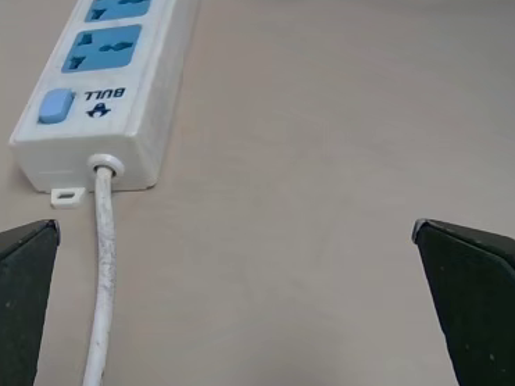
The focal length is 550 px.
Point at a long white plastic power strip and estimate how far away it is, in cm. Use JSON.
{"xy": [111, 60], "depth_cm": 24.3}
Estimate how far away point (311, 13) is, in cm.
29.2
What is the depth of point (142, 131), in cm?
21.5
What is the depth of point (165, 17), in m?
0.259
